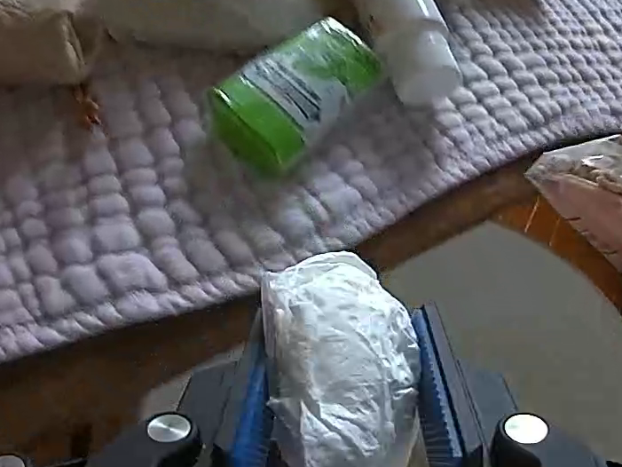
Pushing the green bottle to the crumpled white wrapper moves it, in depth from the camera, closer
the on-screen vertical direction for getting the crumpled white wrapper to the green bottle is up
